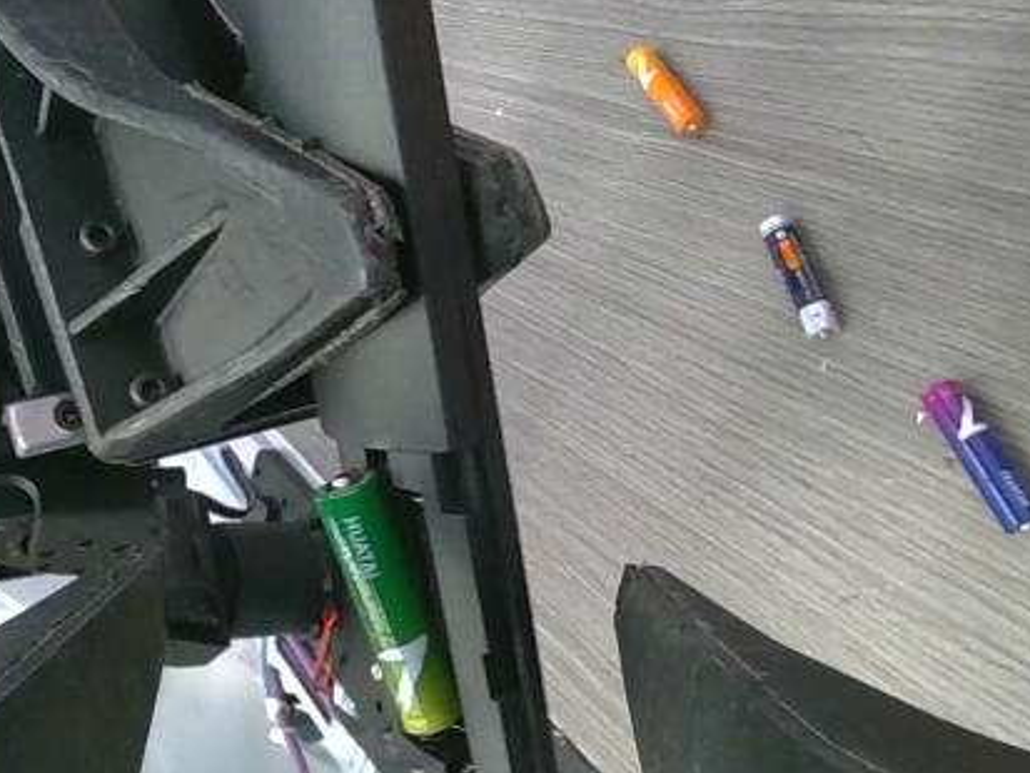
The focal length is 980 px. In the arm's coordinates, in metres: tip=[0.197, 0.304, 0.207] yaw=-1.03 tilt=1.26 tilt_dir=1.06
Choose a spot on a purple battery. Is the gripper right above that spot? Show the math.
Purple battery: at (1016, 507)
Spot straight below the gripper: (389, 575)
Gap right in the picture ~ 0.006 m
Gap up in the picture ~ 0.016 m
Picture right, in the arm's axes = (cos(yaw), sin(yaw)) = (cos(-1.03), sin(-1.03)) = (0.515, -0.857)
Picture up, in the arm's axes = (-sin(yaw), cos(yaw)) = (0.857, 0.515)
Move = gap right * picture right + gap up * picture up = 0.006 * (0.515, -0.857) + 0.016 * (0.857, 0.515) = (0.017, 0.003) m
New position = tip + move = (0.197, 0.304) + (0.017, 0.003) = (0.214, 0.307) m
Length of the move = sqrt(0.017**2 + 0.003**2) = 0.017 m
Lined up (within 0.02 m)? 0.017 < 0.02, so yes
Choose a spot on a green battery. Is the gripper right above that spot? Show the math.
Green battery: at (357, 514)
Spot straight below the gripper: (389, 575)
Gap right in the picture ~ 0.001 m
Gap up in the picture ~ 0.009 m
Picture right, in the arm's axes = (cos(yaw), sin(yaw)) = (cos(-1.03), sin(-1.03)) = (0.515, -0.857)
Picture up, in the arm's axes = (-sin(yaw), cos(yaw)) = (0.857, 0.515)
Move = gap right * picture right + gap up * picture up = 0.001 * (0.515, -0.857) + 0.009 * (0.857, 0.515) = (0.008, 0.004) m
New position = tip + move = (0.197, 0.304) + (0.008, 0.004) = (0.205, 0.308) m
Length of the move = sqrt(0.008**2 + 0.004**2) = 0.009 m
Lined up (within 0.02 m)? 0.009 < 0.02, so yes
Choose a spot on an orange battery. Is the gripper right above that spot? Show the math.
Orange battery: at (644, 66)
Spot straight below the gripper: (389, 575)
Gap right in the picture ~ -0.106 m, after correcting for the viewing angle (in raw pixels, the point is right of the landing spot)
Gap up in the picture ~ 0.178 m
Picture right, in the arm's axes = (cos(yaw), sin(yaw)) = (cos(-1.03), sin(-1.03)) = (0.515, -0.857)
Picture up, in the arm's axes = (-sin(yaw), cos(yaw)) = (0.857, 0.515)
Move = gap right * picture right + gap up * picture up = -0.106 * (0.515, -0.857) + 0.178 * (0.857, 0.515) = (0.098, 0.183) m
New position = tip + move = (0.197, 0.304) + (0.098, 0.183) = (0.295, 0.487) m
Length of the move = sqrt(0.098**2 + 0.183**2) = 0.208 m
Lined up (within 0.02 m)? 0.208 >= 0.02, so no
